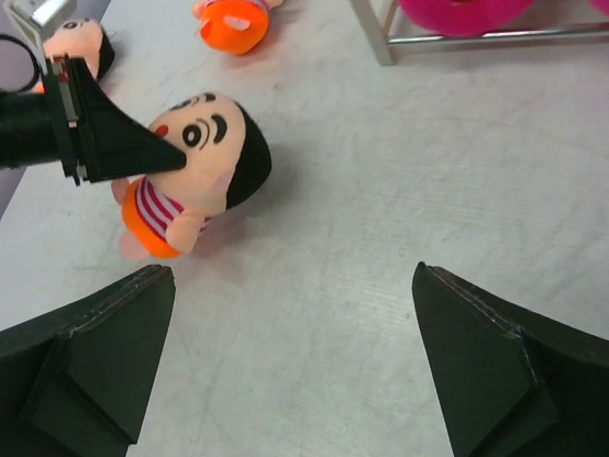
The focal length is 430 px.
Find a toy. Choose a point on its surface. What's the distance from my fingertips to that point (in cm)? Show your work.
Where the fingertips would meet: at (284, 268), depth ≈ 14.9 cm
Toy: at (169, 207), depth ≈ 39.3 cm
Forward = object depth - fingertip depth = 39.3 - 14.9 = 24.4 cm
Right of the fingertips ≈ -10.9 cm
Down from the fingertips ≈ -2.5 cm
Straight-line distance = √(forward² + right² + down²) = √(24.4² + (-10.9)² + (-2.5)²) = 26.8 cm
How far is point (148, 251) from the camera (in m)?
0.418
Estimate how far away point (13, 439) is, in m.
0.068
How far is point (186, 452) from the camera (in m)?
0.389
